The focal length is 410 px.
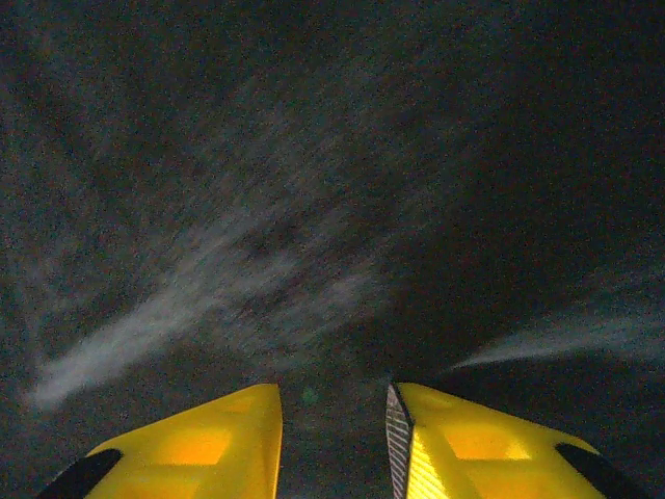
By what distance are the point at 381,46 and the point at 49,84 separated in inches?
2.77

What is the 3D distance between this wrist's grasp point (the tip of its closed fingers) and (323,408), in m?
0.03

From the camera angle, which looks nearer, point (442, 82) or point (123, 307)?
point (442, 82)

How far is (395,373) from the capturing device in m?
0.10

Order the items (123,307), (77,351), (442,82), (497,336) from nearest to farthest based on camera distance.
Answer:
(442,82) → (497,336) → (123,307) → (77,351)

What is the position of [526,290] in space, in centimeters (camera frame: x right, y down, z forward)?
(3.7, 0.7, 7.5)

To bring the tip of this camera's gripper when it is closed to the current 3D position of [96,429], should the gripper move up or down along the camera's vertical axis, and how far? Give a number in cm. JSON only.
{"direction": "down", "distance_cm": 4.3}

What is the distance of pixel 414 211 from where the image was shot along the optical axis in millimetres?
74

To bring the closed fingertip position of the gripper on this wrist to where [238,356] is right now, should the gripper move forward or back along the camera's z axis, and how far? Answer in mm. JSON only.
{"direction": "forward", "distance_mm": 22}

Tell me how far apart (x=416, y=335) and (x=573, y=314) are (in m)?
0.03

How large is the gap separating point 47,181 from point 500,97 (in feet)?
0.34

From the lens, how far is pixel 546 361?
8.3 cm

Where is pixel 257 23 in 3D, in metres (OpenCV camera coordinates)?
(-0.011, -0.036, 0.065)

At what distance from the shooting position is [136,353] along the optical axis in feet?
0.44

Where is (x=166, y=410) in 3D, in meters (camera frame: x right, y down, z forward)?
(-0.058, 0.058, 0.147)

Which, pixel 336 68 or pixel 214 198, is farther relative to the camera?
pixel 214 198

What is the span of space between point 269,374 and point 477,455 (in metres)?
0.06

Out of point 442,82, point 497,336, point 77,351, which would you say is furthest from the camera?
point 77,351

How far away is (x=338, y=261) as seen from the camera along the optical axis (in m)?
0.09

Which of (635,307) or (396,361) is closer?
(635,307)

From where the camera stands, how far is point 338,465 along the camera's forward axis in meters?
0.13

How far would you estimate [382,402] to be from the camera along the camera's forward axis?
0.348 feet

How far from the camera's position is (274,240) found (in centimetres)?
8.8

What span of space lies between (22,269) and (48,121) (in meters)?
0.06

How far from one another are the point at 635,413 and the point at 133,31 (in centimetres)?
12.2

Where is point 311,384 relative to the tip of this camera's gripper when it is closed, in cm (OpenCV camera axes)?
(-0.6, 0.1, 1.9)

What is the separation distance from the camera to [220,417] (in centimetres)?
7.3
